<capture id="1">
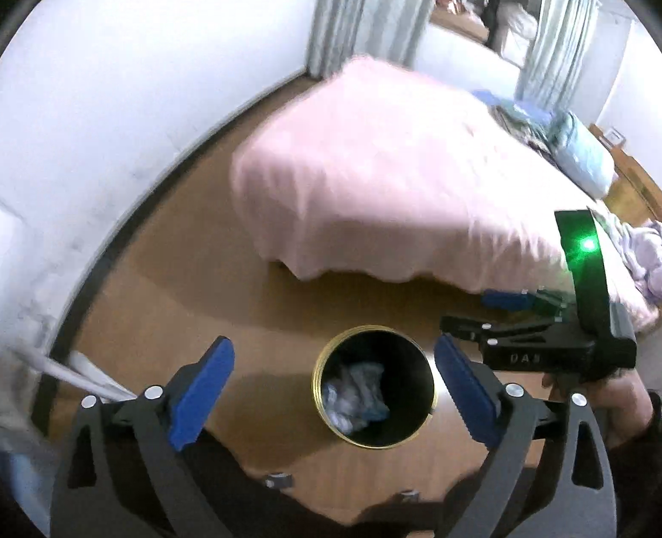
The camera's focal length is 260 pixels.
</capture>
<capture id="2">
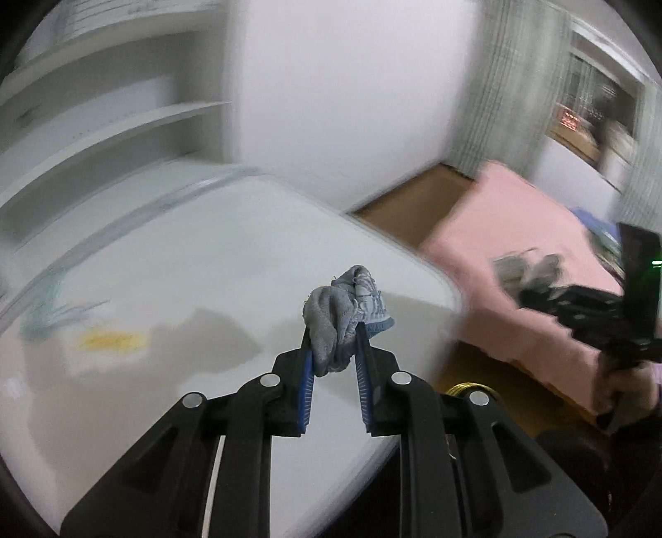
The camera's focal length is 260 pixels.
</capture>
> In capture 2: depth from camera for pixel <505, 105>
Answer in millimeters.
1871 millimeters
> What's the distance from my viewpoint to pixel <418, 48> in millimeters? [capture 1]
1832 millimeters
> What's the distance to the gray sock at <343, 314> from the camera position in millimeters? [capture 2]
113 millimeters
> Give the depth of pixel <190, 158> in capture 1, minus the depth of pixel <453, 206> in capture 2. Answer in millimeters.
-815 millimeters
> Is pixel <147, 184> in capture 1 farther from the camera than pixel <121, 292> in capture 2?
yes
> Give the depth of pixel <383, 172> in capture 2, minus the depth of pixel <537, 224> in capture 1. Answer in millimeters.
951 millimeters
